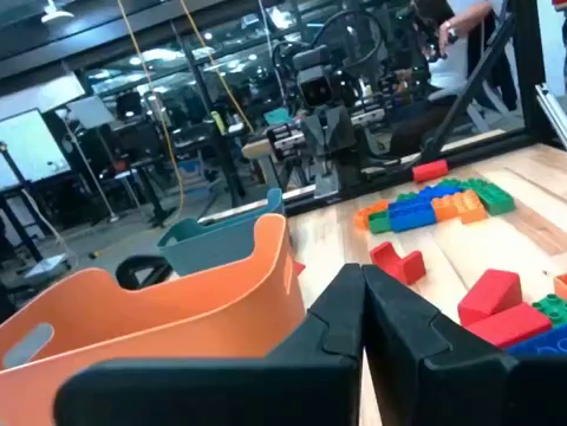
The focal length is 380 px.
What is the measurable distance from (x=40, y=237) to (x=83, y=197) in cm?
62.5

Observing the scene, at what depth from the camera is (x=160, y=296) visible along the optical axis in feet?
1.51

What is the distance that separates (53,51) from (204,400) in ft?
15.59

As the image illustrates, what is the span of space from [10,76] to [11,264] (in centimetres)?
182.9

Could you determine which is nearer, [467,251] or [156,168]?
[467,251]

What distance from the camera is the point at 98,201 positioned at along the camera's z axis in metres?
4.04

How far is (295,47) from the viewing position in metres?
0.54

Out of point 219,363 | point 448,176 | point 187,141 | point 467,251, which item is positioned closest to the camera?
point 219,363

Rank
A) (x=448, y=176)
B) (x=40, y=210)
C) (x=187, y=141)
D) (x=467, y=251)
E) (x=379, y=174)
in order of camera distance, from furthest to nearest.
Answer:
(x=40, y=210), (x=187, y=141), (x=379, y=174), (x=448, y=176), (x=467, y=251)

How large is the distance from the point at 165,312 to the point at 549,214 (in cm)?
43.8

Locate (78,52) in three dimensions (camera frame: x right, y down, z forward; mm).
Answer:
(-1977, -1558, 3934)

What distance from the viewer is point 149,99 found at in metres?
3.80

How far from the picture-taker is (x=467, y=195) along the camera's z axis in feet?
1.46

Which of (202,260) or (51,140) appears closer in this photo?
(202,260)

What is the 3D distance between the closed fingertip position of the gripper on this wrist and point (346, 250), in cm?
35.5

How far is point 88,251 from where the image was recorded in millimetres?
3677

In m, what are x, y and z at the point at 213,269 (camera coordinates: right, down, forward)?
(-0.078, 0.063, 0.443)

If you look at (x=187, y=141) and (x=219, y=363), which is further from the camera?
(x=187, y=141)

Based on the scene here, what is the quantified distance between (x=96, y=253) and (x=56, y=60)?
6.479 feet

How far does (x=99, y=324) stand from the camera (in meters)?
0.44

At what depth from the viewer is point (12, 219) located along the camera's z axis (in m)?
3.77

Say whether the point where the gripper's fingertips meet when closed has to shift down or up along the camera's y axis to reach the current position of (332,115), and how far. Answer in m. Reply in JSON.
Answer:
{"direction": "up", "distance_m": 0.156}

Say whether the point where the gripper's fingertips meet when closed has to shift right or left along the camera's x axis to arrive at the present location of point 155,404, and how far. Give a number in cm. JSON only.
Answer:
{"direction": "left", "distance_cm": 3.4}

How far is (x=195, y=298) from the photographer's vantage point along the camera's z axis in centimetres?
45.1

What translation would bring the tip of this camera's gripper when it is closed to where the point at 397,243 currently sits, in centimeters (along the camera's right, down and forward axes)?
(11.0, 1.5, 32.3)

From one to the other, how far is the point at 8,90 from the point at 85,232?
1.56m

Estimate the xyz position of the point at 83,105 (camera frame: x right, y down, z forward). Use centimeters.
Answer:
(-180.8, -97.4, 367.8)
